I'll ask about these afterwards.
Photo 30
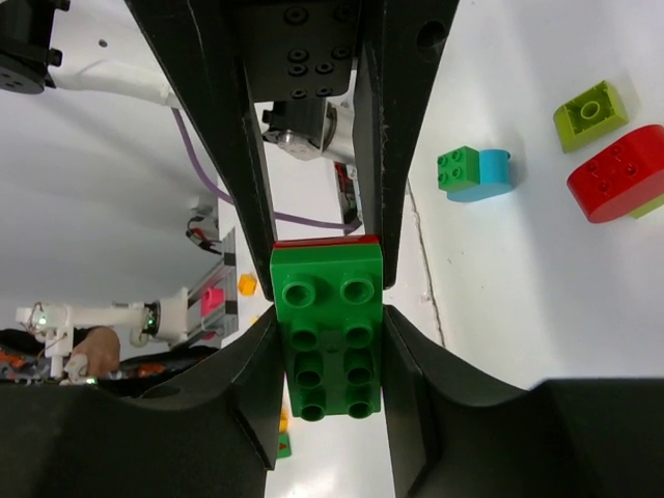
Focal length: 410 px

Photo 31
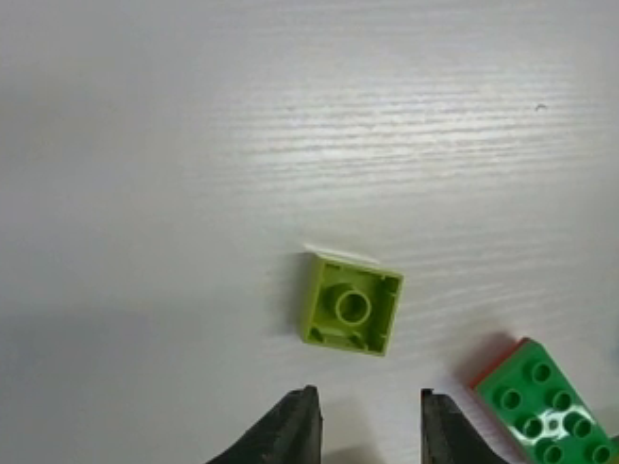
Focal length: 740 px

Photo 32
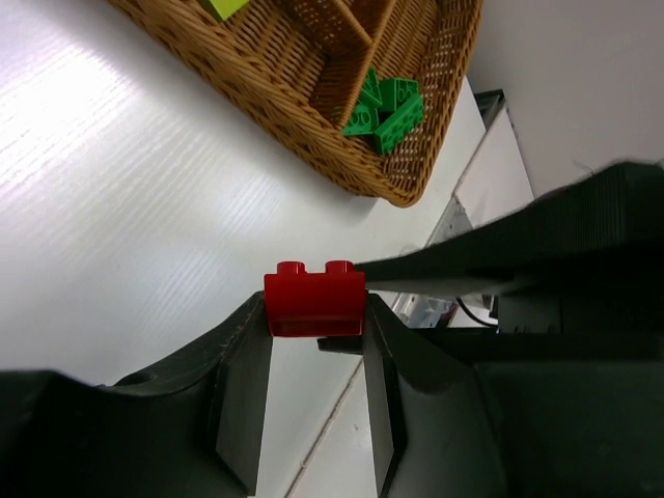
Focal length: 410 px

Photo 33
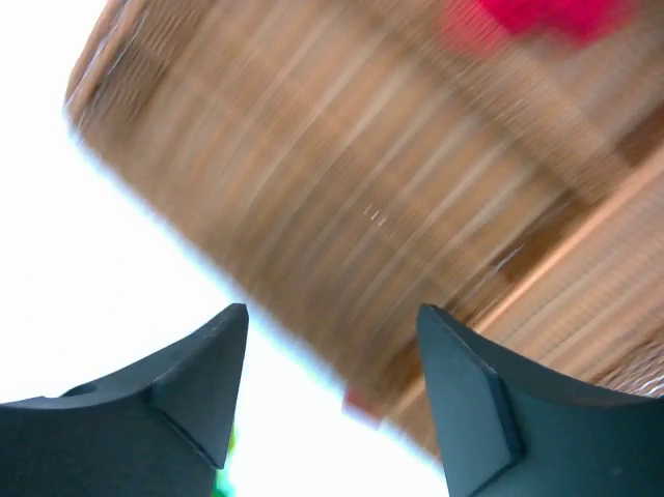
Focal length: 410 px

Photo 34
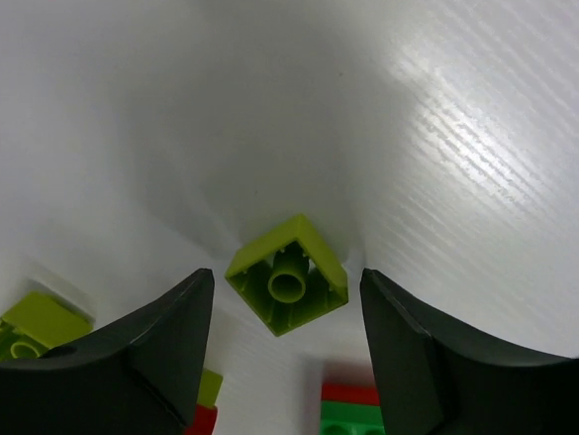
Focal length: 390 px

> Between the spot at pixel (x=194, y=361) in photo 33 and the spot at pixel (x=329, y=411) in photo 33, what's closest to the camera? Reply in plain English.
The spot at pixel (x=194, y=361) in photo 33 is nearer the lens.
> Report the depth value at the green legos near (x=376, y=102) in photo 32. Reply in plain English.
It's about 38.5 cm away.
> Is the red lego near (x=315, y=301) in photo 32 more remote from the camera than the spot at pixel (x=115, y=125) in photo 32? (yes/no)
no
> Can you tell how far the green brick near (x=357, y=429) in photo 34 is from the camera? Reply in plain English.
About 15.4 cm from the camera.
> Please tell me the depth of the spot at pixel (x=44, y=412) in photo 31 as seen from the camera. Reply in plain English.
I'd estimate 27.4 cm.
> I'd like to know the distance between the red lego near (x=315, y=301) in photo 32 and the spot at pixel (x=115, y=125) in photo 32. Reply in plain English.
Best guess: 21.7 cm.
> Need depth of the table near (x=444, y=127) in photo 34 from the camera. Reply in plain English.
12.7 cm, roughly.
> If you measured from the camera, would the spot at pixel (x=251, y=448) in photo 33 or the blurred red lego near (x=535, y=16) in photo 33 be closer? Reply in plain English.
Pretty sure it's the blurred red lego near (x=535, y=16) in photo 33.
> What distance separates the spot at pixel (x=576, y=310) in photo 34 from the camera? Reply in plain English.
The camera is 15.1 cm from the spot at pixel (x=576, y=310) in photo 34.
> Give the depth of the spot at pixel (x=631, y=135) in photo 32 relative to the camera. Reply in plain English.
Roughly 57.3 cm from the viewpoint.
